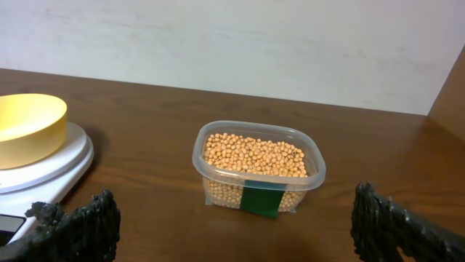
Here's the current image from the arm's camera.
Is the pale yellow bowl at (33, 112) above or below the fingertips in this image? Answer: The pale yellow bowl at (33, 112) appears above the fingertips in the image.
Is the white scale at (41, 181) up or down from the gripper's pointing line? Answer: The gripper should go down.
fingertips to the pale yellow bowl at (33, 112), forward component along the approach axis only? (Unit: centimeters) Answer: Around 23.0 cm forward.
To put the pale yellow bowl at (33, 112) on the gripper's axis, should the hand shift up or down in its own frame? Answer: The gripper should go down.
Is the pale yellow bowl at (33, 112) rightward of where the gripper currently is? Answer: No
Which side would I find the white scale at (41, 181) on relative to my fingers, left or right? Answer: Left, that's it.
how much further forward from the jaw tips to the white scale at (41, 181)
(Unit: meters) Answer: The white scale at (41, 181) is 0.143 m ahead.
